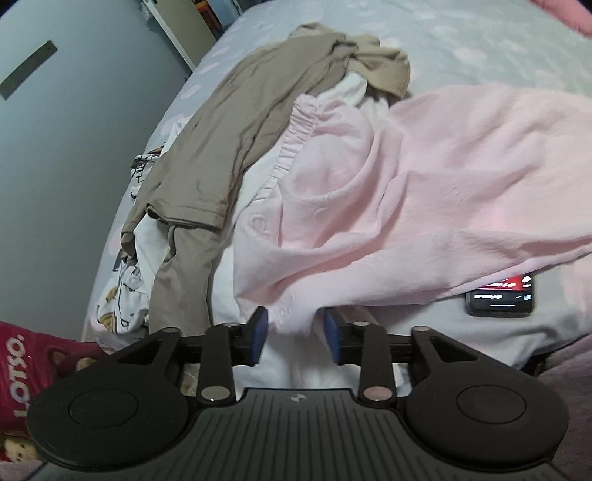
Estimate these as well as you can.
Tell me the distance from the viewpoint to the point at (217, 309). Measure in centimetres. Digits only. 20.7
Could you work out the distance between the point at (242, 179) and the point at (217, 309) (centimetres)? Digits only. 11.3
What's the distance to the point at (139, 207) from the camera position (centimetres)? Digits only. 28.7
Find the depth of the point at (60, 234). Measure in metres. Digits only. 0.876
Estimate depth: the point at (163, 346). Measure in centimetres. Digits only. 7.9
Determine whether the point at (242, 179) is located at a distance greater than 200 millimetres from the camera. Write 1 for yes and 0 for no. 1
